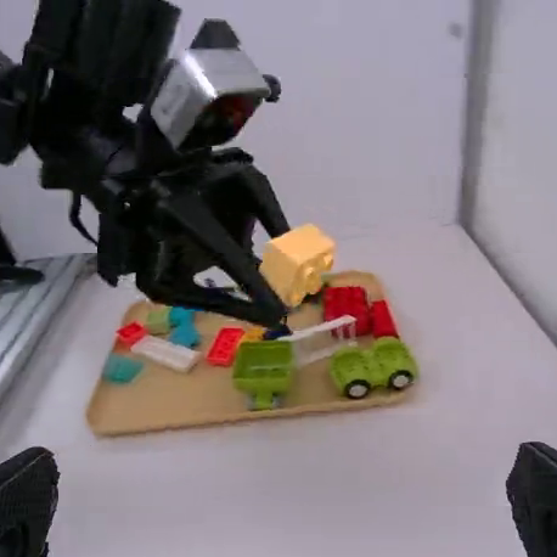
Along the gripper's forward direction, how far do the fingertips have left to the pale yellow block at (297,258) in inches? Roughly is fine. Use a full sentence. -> The pale yellow block at (297,258) lies ahead of the gripper tips, along the gripper axis, by 6 inches.
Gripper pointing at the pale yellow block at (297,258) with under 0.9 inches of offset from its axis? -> yes
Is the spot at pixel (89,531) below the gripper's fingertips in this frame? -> Yes.
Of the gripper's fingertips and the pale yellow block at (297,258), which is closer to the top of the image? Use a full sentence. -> The pale yellow block at (297,258) is closer to the top edge than the gripper's fingertips.
